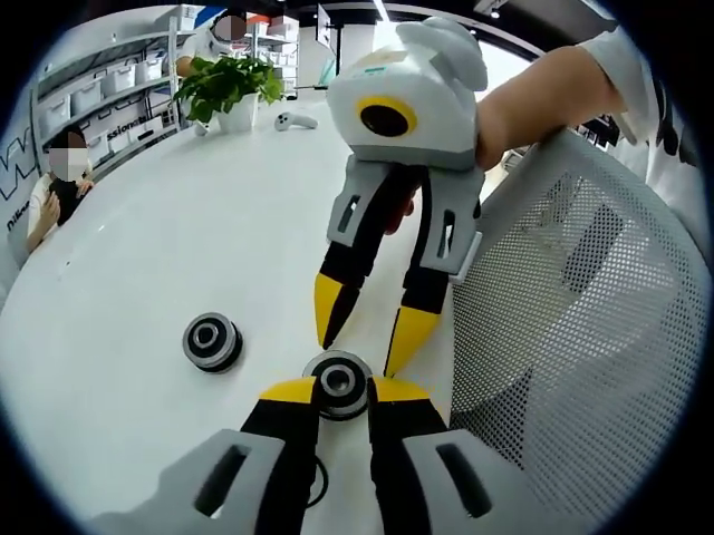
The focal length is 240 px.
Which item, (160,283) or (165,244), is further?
(165,244)

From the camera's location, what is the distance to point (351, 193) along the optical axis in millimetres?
146

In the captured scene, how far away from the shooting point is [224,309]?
0.557 ft

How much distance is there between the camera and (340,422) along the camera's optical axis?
122 millimetres

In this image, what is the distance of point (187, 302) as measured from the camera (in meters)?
0.169

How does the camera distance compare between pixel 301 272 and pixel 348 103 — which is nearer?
pixel 348 103

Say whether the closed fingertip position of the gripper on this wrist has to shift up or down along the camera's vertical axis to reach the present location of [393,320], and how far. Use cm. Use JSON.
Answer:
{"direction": "up", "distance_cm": 2.1}

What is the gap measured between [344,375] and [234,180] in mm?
350

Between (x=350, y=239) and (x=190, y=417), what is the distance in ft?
0.537

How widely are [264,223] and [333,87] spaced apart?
19.3 cm

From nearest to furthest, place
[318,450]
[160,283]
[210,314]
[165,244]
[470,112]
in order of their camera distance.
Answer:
[470,112] < [318,450] < [210,314] < [160,283] < [165,244]

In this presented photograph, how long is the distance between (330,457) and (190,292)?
17.7cm

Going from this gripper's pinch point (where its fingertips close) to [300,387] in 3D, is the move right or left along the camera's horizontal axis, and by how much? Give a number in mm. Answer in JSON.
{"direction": "left", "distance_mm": 28}

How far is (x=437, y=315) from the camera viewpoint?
118mm

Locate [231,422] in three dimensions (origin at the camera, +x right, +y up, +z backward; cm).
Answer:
(-7.7, -9.6, -11.2)

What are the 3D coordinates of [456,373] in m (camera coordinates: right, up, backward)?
(0.081, -0.081, -0.161)

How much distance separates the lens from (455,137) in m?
0.089

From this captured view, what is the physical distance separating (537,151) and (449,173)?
156 mm

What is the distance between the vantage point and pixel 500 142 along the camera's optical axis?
0.430 ft

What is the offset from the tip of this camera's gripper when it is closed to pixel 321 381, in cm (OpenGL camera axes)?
(-2.1, -0.3, -0.5)

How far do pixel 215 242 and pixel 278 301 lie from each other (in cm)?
11.4

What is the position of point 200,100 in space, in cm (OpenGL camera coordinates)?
(-46.0, 50.9, -45.0)

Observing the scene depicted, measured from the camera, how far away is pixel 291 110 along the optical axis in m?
0.864

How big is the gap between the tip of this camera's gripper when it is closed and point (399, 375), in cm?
4.3

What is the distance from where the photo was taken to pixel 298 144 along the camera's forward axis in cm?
46.4

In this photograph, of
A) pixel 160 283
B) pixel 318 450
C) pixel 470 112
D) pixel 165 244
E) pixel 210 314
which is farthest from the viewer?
pixel 165 244
